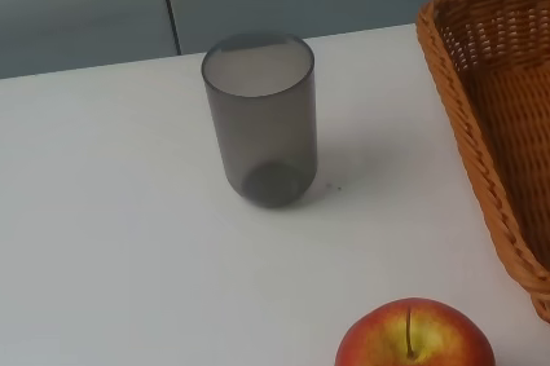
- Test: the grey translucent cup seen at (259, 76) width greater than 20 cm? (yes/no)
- No
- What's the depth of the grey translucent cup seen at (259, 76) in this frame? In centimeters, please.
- Estimated at 52.0 cm.
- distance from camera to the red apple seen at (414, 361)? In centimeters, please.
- The depth is 38.6 cm.
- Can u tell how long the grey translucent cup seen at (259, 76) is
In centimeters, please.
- It measures roughly 11.2 cm.
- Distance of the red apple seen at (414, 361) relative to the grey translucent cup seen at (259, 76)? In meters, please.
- It's about 0.236 m.
